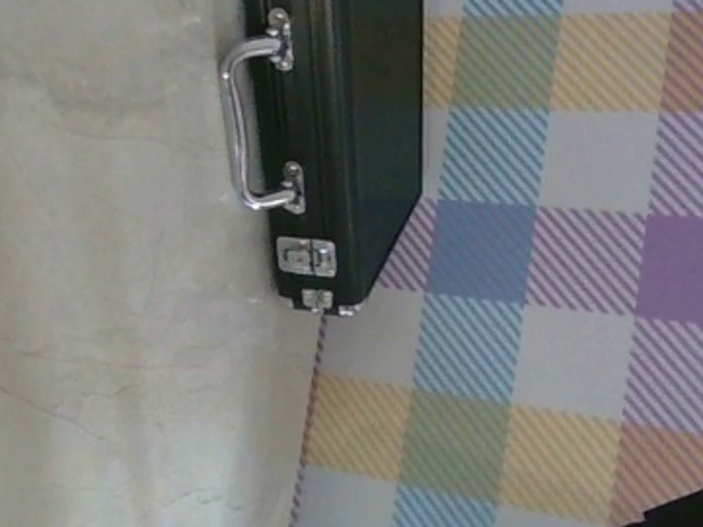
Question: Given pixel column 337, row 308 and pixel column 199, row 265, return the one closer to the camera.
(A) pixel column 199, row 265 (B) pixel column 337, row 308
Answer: (A)

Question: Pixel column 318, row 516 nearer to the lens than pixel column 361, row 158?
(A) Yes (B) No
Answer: (B)

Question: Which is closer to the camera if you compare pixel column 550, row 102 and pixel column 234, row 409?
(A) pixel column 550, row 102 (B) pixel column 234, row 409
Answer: (B)

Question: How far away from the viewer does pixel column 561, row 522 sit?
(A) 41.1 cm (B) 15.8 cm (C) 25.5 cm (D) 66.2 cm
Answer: (D)

